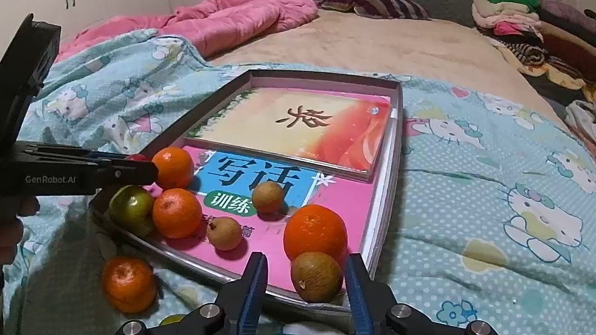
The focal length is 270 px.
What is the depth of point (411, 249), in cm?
16.7
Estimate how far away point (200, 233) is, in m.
0.185
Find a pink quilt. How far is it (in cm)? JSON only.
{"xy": [216, 25], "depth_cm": 57.6}
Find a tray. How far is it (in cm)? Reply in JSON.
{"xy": [283, 302], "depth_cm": 11.7}
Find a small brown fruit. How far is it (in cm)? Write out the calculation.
Pixel: (269, 194)
Edge pixels: (268, 181), (268, 213)
Size in pixels = 213 - 181 = 32 px
Actual size ≈ 2.3 cm
Distance = focal length * actual size / size in pixels = 270 * 2.3 / 32 = 19.4 cm
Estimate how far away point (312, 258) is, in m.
0.124
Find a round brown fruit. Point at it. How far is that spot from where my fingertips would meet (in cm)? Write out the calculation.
Where the fingertips would meet: pixel (311, 265), depth ≈ 12.9 cm
Round brown fruit: pixel (317, 274), depth ≈ 11.9 cm
Forward = object depth - fingertip depth = 11.9 - 12.9 = -1.0 cm
Right of the fingertips ≈ 0.3 cm
Down from the fingertips ≈ 0.2 cm
Total distance = sqrt(forward^2 + right^2 + down^2) = sqrt((-1.0)^2 + 0.3^2 + 0.2^2) = 1.1 cm
